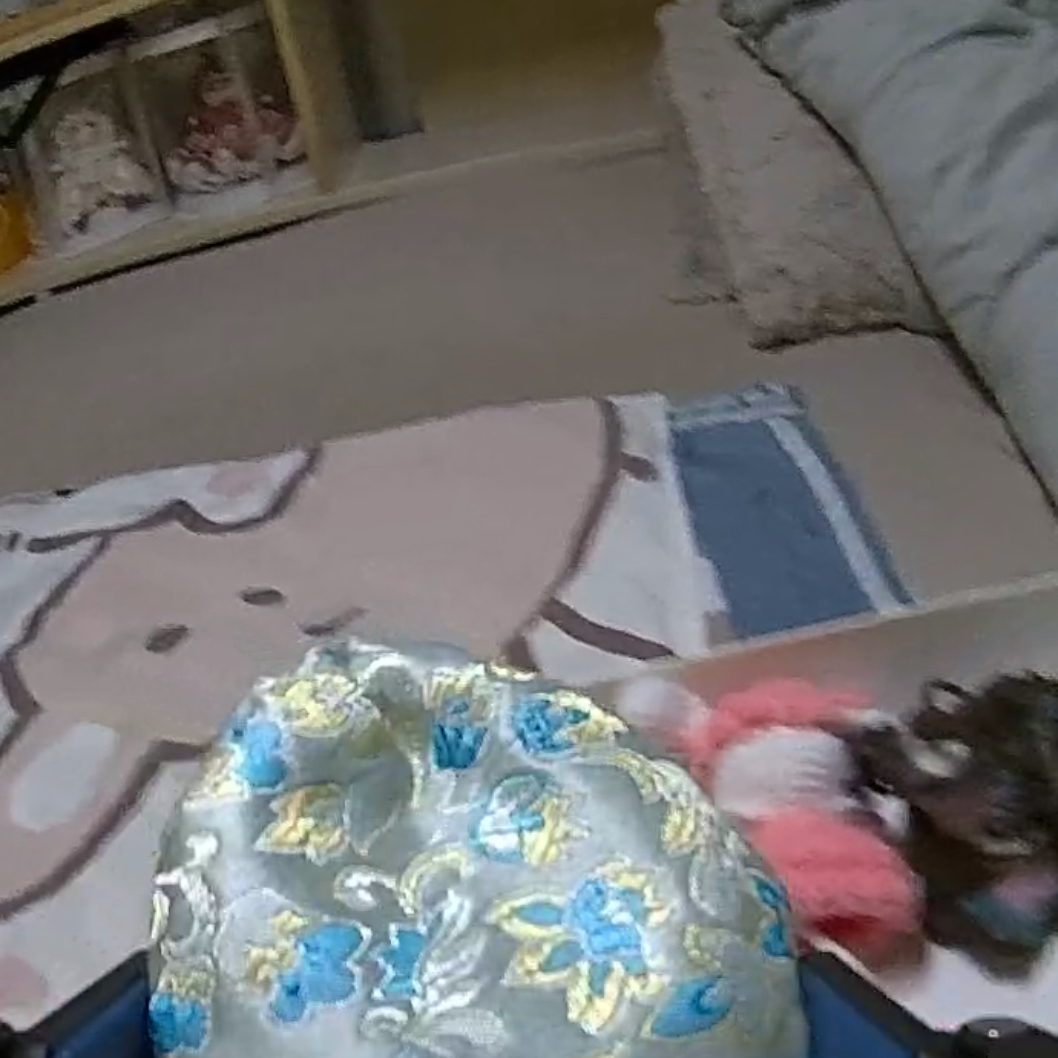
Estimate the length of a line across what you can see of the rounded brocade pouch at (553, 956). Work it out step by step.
Physical span ≈ 7.1 cm
Edges: (151, 967), (792, 950)
Apparent span = sqrt((792 - 151)^2 + (967 - 950)^2) = 641 px
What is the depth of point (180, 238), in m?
1.110
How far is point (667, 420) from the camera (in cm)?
62.6
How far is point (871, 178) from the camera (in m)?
0.647
